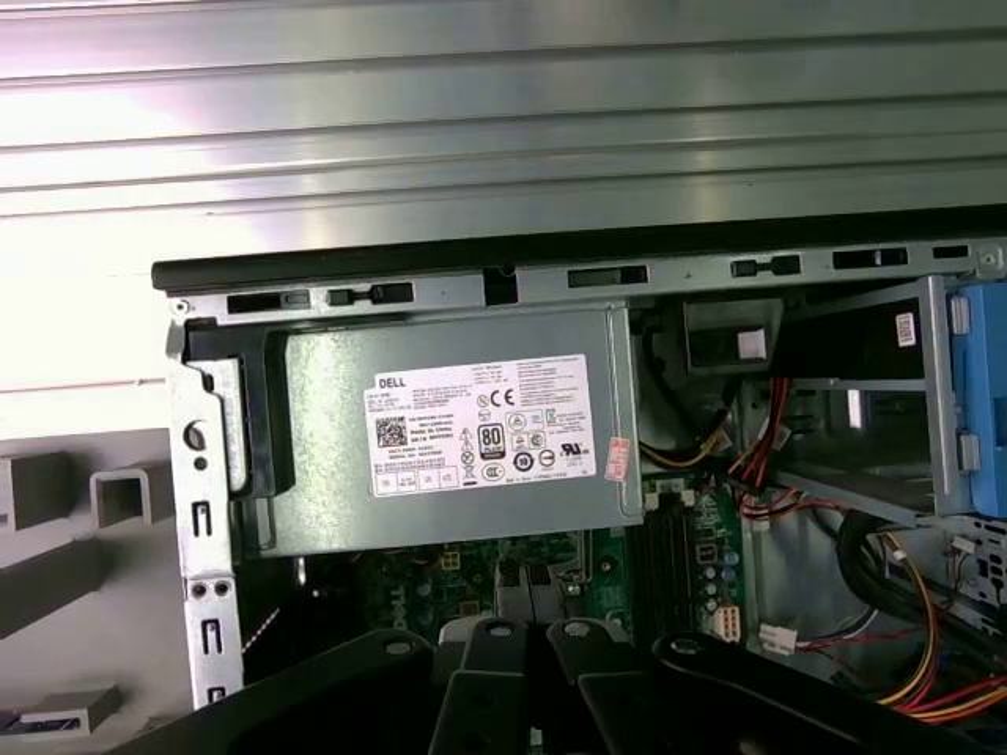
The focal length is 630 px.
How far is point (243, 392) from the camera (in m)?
0.201
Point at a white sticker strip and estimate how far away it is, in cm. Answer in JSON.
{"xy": [494, 423], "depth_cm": 21.7}
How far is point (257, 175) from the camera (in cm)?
36.6
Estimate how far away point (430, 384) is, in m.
0.215
